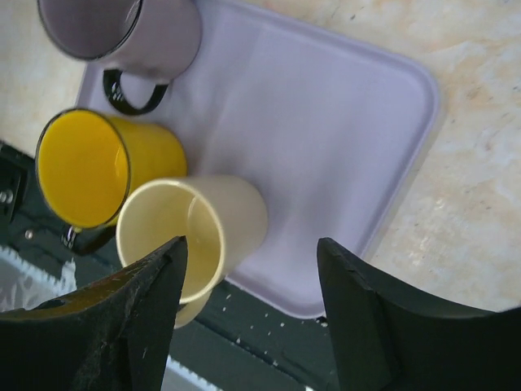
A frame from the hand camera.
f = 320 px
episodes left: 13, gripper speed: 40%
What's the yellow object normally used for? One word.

Drinking

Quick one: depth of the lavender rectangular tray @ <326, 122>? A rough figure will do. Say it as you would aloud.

two hundred fifty-seven millimetres

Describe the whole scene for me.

Three mugs, one greyish purple, one yellow and one cream, sit along the left side of a pale purple tray. The tray rests on a light, mottled surface with something dark along its lower left side. Two black gripper fingers reach in from the bottom of the view.

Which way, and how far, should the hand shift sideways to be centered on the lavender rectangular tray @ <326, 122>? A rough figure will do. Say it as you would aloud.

fifty-seven millimetres to the right

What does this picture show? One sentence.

A wrist or gripper camera view of three mugs at the left of a pale purple tray, with two dark gripper fingers at the bottom.

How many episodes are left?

13 episodes left

